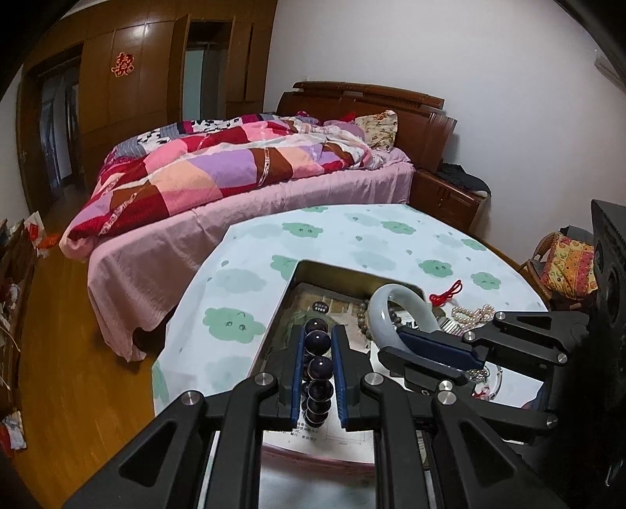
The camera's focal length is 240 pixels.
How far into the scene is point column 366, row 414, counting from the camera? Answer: 6.5 centimetres
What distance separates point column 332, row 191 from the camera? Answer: 108.6 centimetres
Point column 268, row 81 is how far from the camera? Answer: 265.0 centimetres
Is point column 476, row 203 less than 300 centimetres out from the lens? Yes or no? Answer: yes
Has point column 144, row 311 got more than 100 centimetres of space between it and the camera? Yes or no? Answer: no
